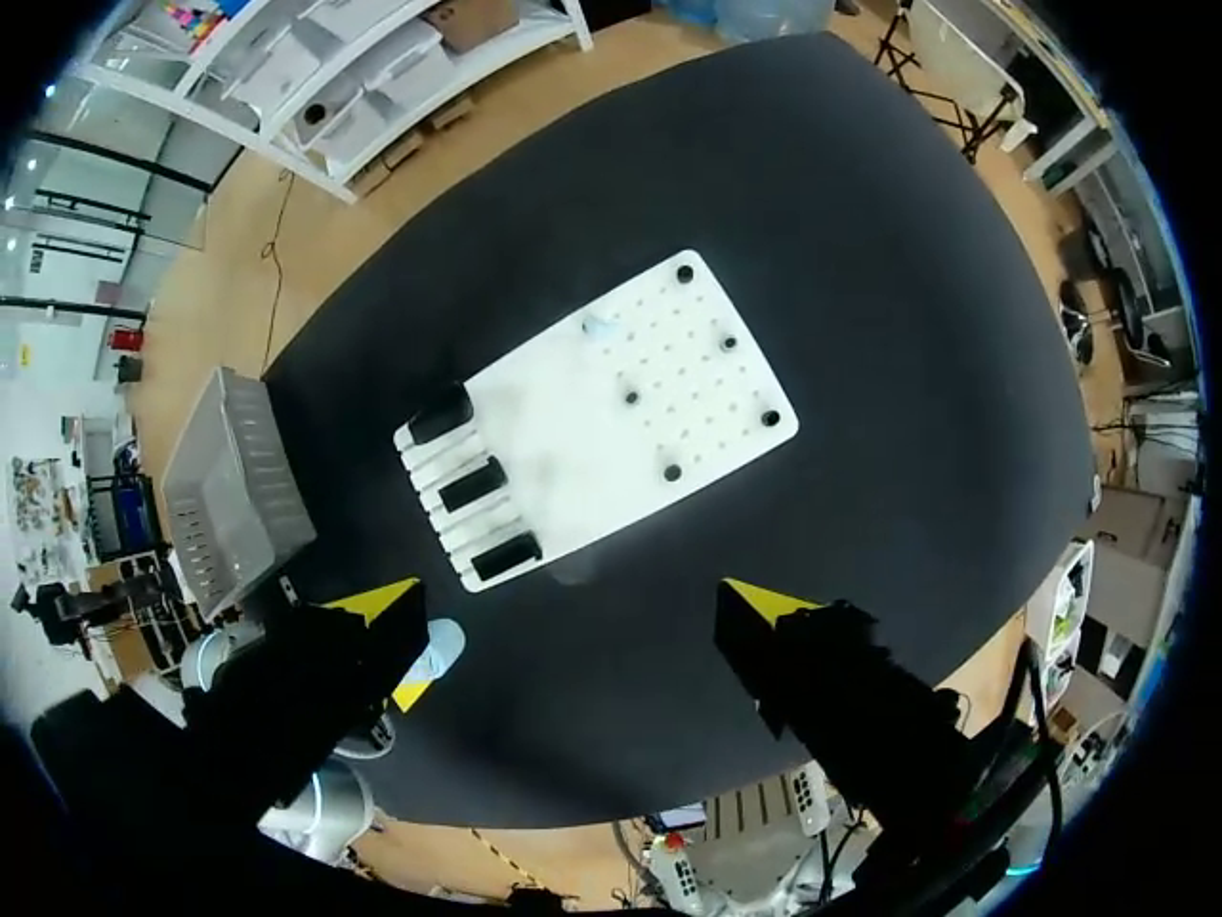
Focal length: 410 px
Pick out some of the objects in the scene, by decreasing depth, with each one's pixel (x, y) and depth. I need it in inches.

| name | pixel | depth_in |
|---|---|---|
| cardboard box | [377, 172] | 46.8 |
| cardboard box | [411, 142] | 44.5 |
| cardboard box | [449, 111] | 42.4 |
| white pegboard | [646, 396] | 11.3 |

